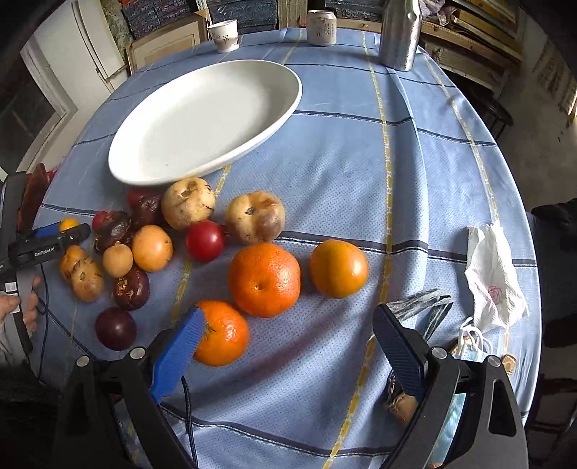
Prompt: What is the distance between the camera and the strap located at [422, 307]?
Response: Its depth is about 12.8 centimeters.

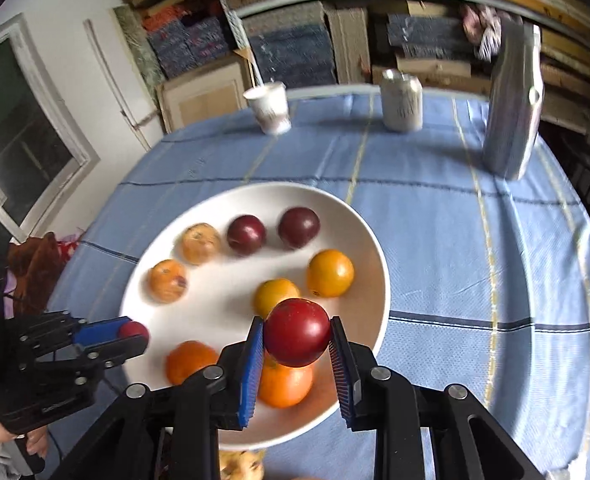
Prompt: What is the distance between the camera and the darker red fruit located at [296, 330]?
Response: Its depth is about 10.2 centimeters.

